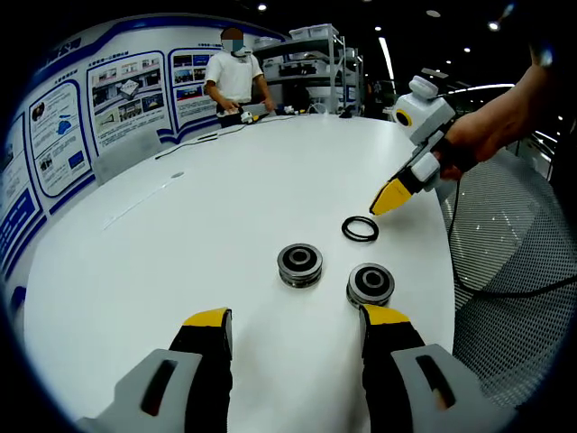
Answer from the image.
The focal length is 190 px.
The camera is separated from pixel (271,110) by 1485 mm.
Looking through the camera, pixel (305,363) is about 113 mm away.
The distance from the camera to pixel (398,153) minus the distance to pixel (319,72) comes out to -1393 mm.
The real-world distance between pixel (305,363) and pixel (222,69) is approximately 1709 mm.
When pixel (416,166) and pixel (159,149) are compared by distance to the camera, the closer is pixel (416,166).
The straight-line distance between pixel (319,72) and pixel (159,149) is 2147 mm.
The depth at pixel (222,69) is 1067 mm.
